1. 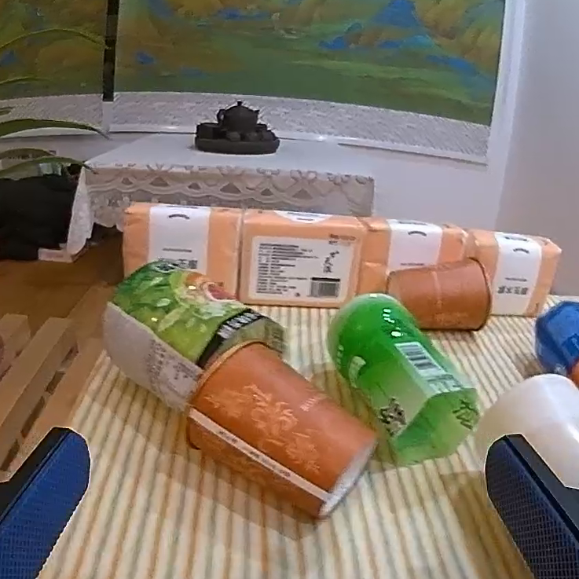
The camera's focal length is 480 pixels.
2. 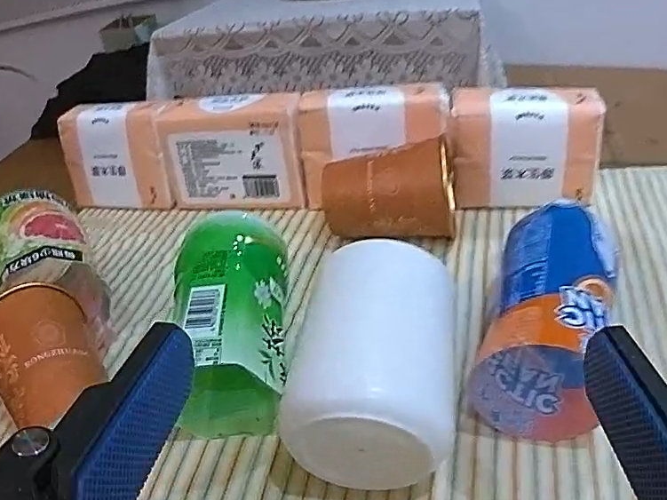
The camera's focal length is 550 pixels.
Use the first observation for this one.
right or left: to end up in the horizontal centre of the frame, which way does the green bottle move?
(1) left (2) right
1

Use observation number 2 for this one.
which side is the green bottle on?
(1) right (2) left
2

